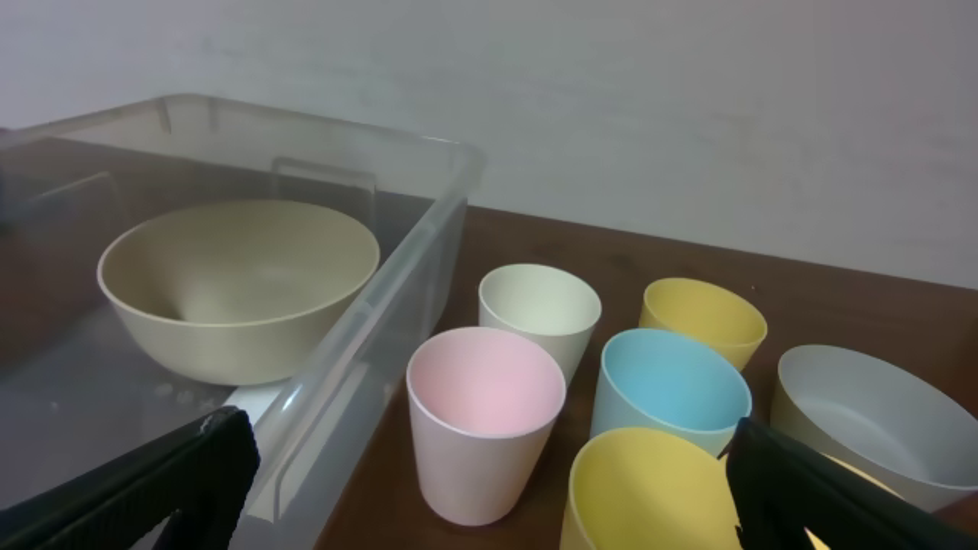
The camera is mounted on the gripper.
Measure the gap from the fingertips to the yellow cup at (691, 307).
~296 millimeters
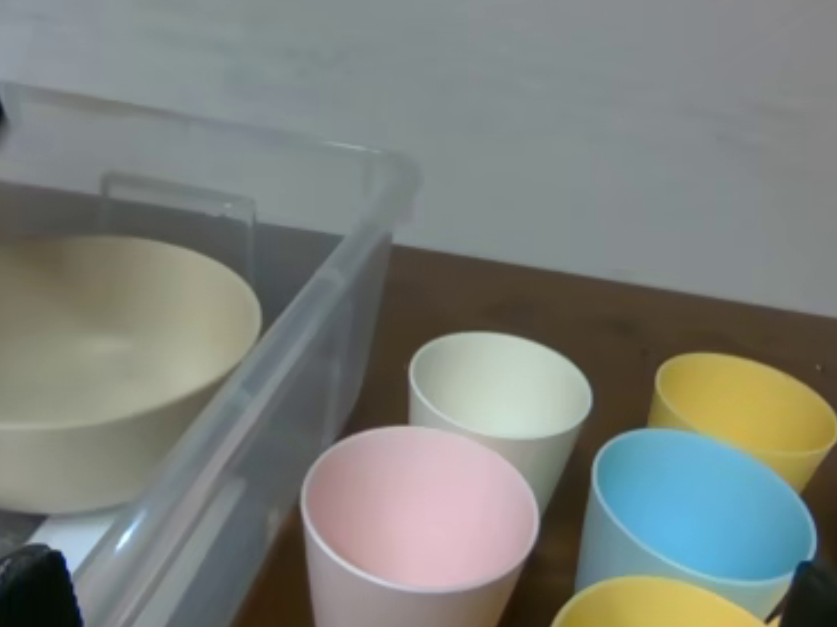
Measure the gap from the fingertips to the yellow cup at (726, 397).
~296 millimeters
